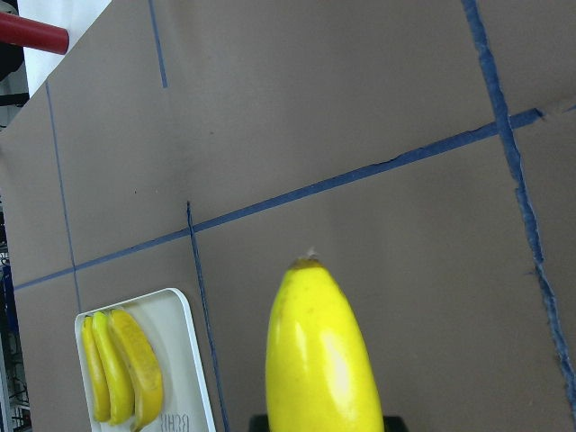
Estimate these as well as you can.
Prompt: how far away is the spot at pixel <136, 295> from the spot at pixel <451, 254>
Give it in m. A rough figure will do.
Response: 0.51 meters

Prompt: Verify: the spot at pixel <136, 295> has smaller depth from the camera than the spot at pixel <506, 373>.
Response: No

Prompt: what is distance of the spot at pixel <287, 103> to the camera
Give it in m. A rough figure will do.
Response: 0.45 meters

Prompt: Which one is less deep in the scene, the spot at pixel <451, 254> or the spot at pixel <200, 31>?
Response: The spot at pixel <451, 254>

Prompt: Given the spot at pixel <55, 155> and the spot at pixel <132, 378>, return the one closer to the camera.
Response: The spot at pixel <132, 378>

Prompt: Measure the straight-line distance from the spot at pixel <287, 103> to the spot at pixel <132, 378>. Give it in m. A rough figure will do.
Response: 0.46 meters

